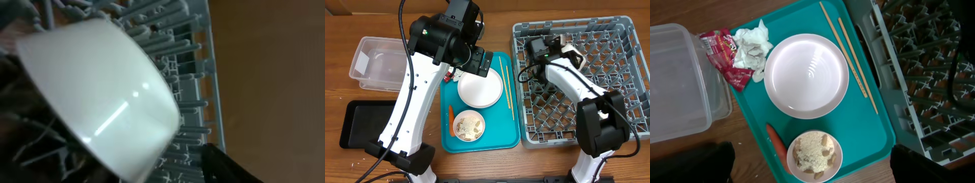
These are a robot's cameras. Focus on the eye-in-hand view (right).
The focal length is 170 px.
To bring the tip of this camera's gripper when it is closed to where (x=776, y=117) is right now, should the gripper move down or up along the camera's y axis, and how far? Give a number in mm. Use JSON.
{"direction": "down", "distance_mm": 25}

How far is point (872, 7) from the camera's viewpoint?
0.910 ft

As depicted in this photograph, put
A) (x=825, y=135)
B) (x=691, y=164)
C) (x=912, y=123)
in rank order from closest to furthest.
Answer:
1. (x=691, y=164)
2. (x=912, y=123)
3. (x=825, y=135)

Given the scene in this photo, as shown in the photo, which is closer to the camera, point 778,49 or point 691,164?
point 691,164

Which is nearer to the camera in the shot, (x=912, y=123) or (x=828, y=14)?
(x=912, y=123)

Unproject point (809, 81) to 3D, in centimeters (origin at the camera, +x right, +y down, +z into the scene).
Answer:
(-0.7, -2.4, 38.0)

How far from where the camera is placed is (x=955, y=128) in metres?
0.375

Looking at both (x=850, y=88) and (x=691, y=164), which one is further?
(x=850, y=88)

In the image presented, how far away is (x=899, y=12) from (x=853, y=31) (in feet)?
0.365

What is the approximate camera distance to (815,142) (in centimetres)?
38.4

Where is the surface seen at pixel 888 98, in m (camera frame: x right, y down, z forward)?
(0.164, 0.015, 0.358)

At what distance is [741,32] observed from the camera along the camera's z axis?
343 millimetres

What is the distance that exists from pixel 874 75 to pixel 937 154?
0.677 feet

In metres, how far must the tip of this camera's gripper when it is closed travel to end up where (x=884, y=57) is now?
0.285

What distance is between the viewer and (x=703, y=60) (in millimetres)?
291

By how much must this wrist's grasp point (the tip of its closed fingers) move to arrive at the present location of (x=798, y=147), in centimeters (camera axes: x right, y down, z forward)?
(-3.3, 9.3, 28.4)

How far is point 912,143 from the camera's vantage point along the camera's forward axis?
335 mm

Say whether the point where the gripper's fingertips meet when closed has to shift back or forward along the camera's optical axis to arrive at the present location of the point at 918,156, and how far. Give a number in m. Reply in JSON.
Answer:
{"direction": "back", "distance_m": 0.020}

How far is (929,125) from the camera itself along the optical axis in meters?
0.356

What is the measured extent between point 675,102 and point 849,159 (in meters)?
0.430

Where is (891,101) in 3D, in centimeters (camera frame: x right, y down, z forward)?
(16.8, 2.0, 35.1)

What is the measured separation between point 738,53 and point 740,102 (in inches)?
4.24

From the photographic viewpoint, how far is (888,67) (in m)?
0.323

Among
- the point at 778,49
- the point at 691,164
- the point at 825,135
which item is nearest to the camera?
the point at 691,164

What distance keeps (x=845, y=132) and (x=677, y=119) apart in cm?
39.5

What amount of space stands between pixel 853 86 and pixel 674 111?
0.418 m

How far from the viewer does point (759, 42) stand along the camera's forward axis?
351 millimetres
